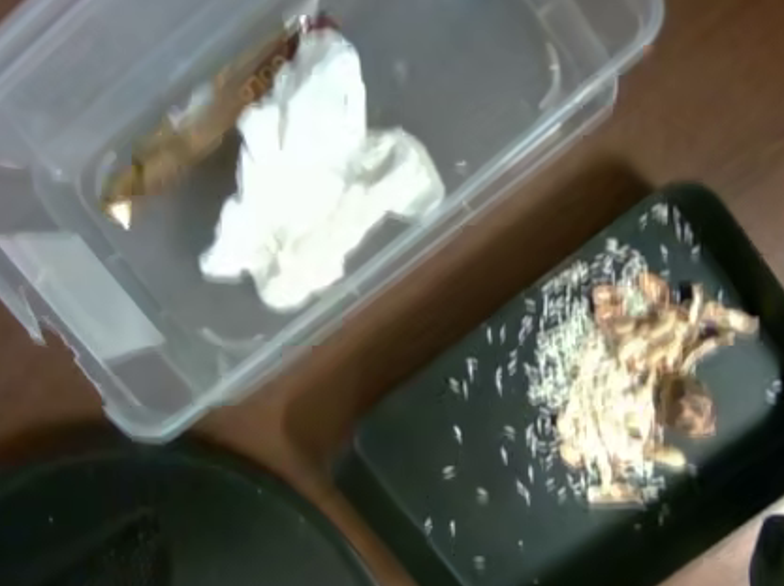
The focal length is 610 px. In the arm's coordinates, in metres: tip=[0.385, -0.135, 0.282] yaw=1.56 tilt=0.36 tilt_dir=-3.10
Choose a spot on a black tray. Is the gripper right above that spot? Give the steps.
Black tray: pixel (540, 564)
Spot straight below the gripper: (467, 346)
Error right in the picture ≈ 0.049 m
Error up in the picture ≈ -0.141 m
Picture right, in the arm's axes = (cos(yaw), sin(yaw)) = (cos(1.56), sin(1.56)) = (0.011, 1.000)
Picture up, in the arm's axes = (-sin(yaw), cos(yaw)) = (-1.000, 0.011)
Move = error right * picture right + error up * picture up = 0.049 * (0.011, 1.000) + (-0.141) * (-1.000, 0.011) = (0.142, 0.047) m
New position = tip + move = (0.385, -0.135) + (0.142, 0.047) = (0.527, -0.088) m
Distance to move = sqrt(0.142^2 + 0.047^2) = 0.150 m
Lined up (within 0.02 m)? 0.150 >= 0.02, so no
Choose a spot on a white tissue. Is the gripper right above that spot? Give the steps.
White tissue: pixel (331, 173)
Spot straight below the gripper: (467, 346)
Error right in the picture ≈ -0.075 m
Error up in the picture ≈ 0.098 m
Picture right, in the arm's axes = (cos(yaw), sin(yaw)) = (cos(1.56), sin(1.56)) = (0.011, 1.000)
Picture up, in the arm's axes = (-sin(yaw), cos(yaw)) = (-1.000, 0.011)
Move = error right * picture right + error up * picture up = -0.075 * (0.011, 1.000) + 0.098 * (-1.000, 0.011) = (-0.099, -0.074) m
New position = tip + move = (0.385, -0.135) + (-0.099, -0.074) = (0.286, -0.209) m
Distance to move = sqrt((-0.099)^2 + (-0.074)^2) = 0.124 m
Lined up (within 0.02 m)? 0.124 >= 0.02, so no
